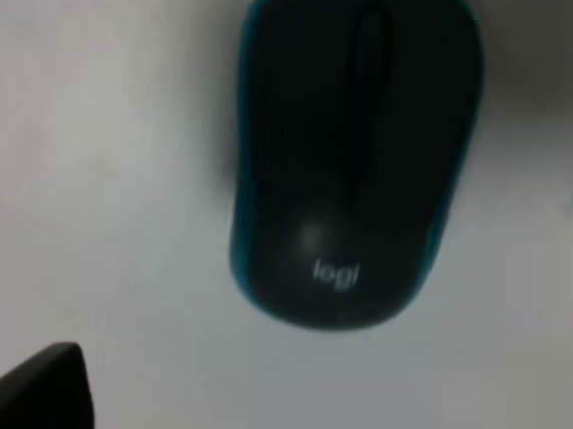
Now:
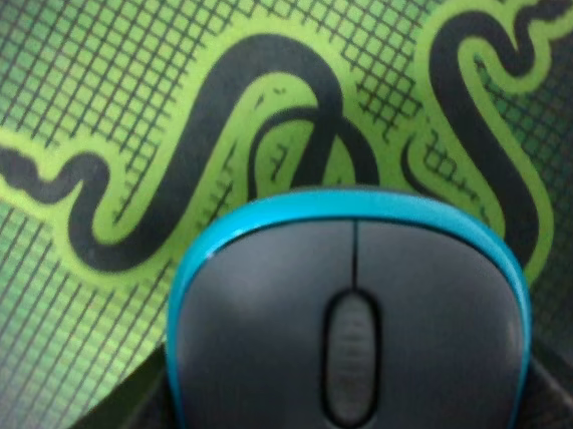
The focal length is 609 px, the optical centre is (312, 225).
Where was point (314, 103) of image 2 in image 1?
out of view
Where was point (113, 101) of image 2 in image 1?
out of view
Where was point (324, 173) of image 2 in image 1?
out of view
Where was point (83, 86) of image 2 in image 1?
out of view
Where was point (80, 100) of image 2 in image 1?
out of view
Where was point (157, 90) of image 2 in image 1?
out of view
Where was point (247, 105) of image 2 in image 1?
out of view
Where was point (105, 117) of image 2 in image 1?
out of view
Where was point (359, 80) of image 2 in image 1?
out of view
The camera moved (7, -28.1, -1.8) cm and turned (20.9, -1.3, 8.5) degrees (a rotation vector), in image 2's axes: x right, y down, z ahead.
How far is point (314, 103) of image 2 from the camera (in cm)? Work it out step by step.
Same point in image 1: out of view, so can't triangulate
Depth by eye: about 14.0 cm
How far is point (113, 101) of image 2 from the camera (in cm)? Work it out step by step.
Same point in image 1: out of view, so can't triangulate
Depth by eye: about 13.7 cm
